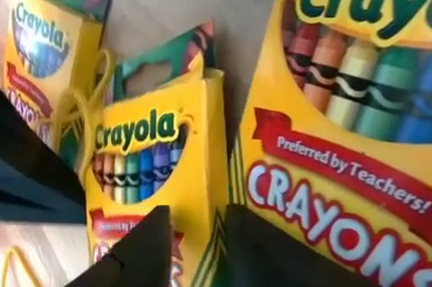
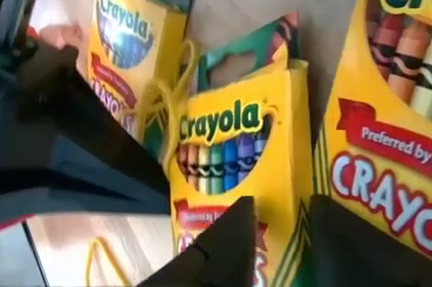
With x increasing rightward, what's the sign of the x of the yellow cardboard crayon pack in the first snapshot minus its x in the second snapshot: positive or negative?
Negative
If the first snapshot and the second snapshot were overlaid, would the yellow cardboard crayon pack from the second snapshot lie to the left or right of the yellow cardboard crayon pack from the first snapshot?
Right
